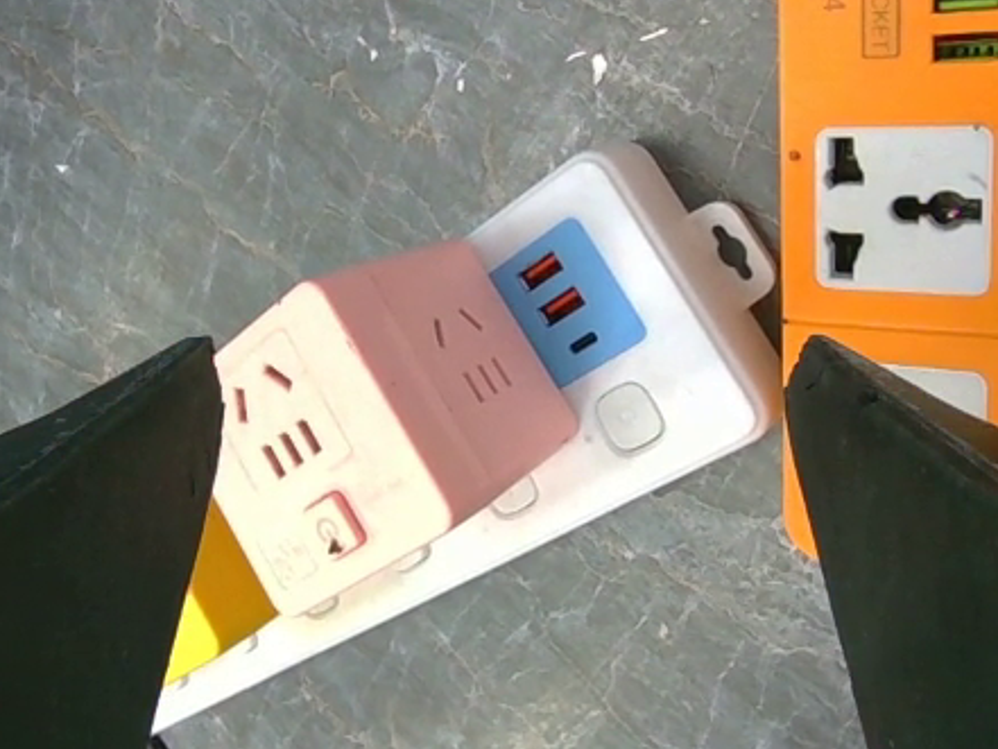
Cutting away the image from the top down, is the orange socket strip gone before the pink cube seen at (385, 401)? Format: JSON
Answer: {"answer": "yes"}
From the camera's view, is it untrue that the pink cube seen at (385, 401) is not to the left of the orange socket strip? Format: JSON
Answer: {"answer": "yes"}
Rotate the picture 270 degrees clockwise. Does the pink cube seen at (385, 401) end up below or above the orange socket strip? Format: JSON
Answer: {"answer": "below"}
Ranking the objects by how close they appear to the image's bottom edge, closest first, does the orange socket strip rank above the pink cube seen at (385, 401)? Format: JSON
Answer: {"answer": "no"}
